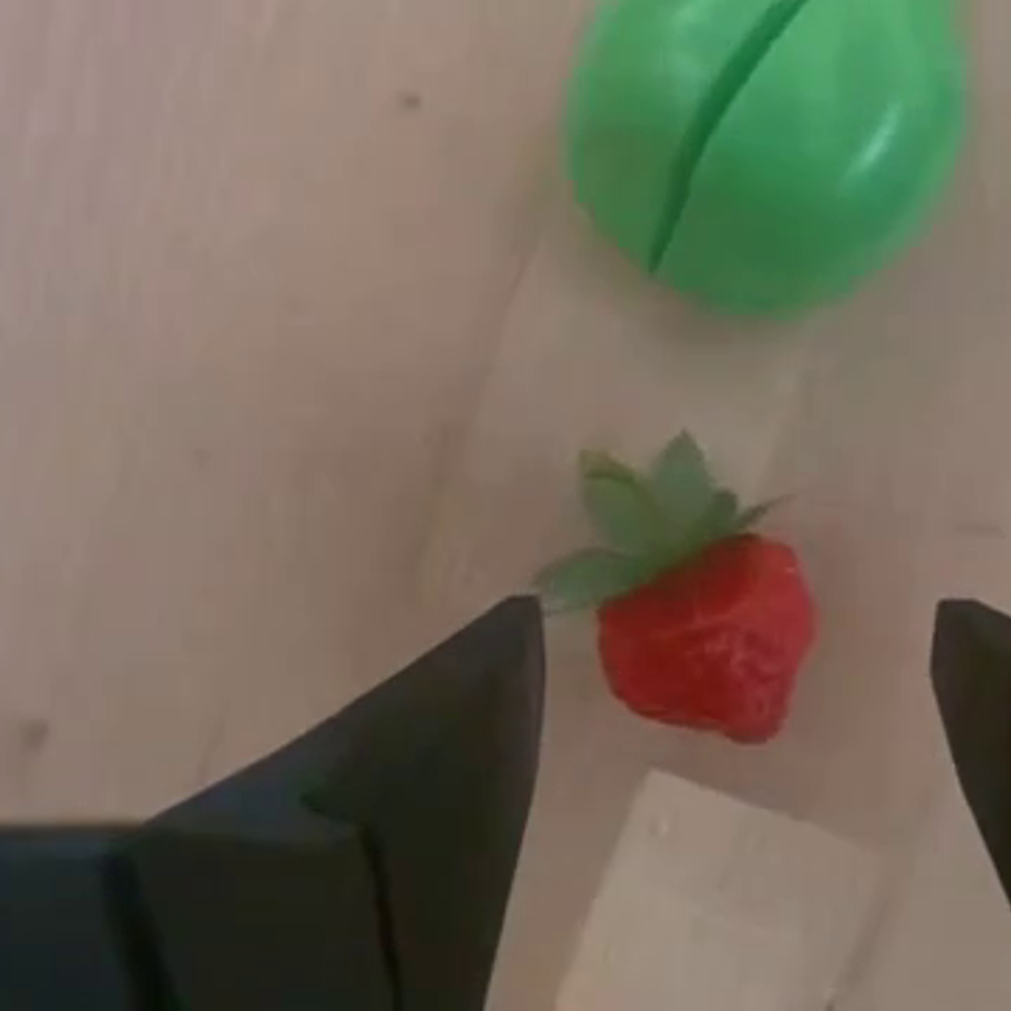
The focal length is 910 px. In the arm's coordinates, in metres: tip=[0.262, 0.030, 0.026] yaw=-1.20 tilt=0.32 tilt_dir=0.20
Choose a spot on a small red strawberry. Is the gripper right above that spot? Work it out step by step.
Small red strawberry: pixel (692, 588)
Where the gripper would land: (704, 626)
Gap right in the image ~ -0.001 m
Gap up in the image ~ 0.004 m
Image right, in the arm's axes = (cos(yaw), sin(yaw)) = (cos(-1.20), sin(-1.20)) = (0.362, -0.932)
Image up, in the arm's axes = (-sin(yaw), cos(yaw)) = (0.932, 0.362)
Move = gap right * image right + gap up * image up = -0.001 * (0.362, -0.932) + 0.004 * (0.932, 0.362) = (0.003, 0.002) m
Goal = tip + move = (0.262, 0.030) + (0.003, 0.002) = (0.265, 0.032) m
Distance to move = sqrt(0.003**2 + 0.002**2) = 0.004 m
Lined up (within 0.02 m)? 0.004 < 0.02, so yes
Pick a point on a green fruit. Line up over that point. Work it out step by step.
Green fruit: pixel (768, 110)
Where the gripper would land: (704, 626)
Gap right in the image ~ 0.003 m
Gap up in the image ~ 0.060 m
Image right, in the arm's axes = (cos(yaw), sin(yaw)) = (cos(-1.20), sin(-1.20)) = (0.362, -0.932)
Image up, in the arm's axes = (-sin(yaw), cos(yaw)) = (0.932, 0.362)
Move = gap right * image right + gap up * image up = 0.003 * (0.362, -0.932) + 0.060 * (0.932, 0.362) = (0.057, 0.019) m
Goal = tip + move = (0.262, 0.030) + (0.057, 0.019) = (0.319, 0.049) m
Distance to move = sqrt(0.057**2 + 0.019**2) = 0.060 m
Lined up already (within 0.02 m)? 0.060 >= 0.02, so no
